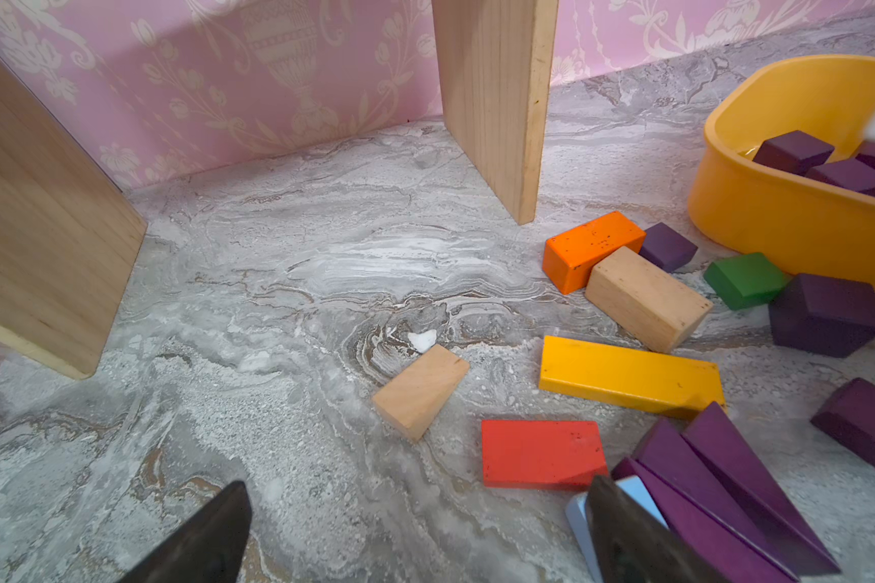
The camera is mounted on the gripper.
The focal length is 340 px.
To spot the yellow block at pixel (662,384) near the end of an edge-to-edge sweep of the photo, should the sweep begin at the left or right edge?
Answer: Left.
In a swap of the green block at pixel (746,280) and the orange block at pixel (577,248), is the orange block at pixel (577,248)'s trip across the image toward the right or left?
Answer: Right.
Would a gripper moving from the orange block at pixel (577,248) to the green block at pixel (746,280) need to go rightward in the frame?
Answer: Yes.
